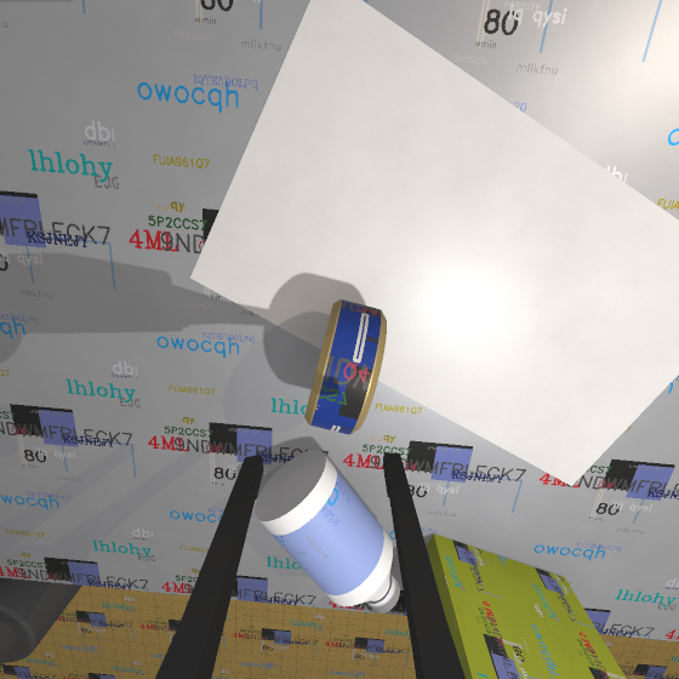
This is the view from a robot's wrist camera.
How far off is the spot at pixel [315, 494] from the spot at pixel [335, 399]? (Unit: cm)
9
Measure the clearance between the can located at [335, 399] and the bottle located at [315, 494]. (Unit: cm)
4
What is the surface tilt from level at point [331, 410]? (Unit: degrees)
17
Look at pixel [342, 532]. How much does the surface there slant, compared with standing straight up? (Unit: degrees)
49
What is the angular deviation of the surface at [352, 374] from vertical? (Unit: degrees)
72
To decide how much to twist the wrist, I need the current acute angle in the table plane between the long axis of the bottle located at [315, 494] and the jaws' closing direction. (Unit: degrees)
58
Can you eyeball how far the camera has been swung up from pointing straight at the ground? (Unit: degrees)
18
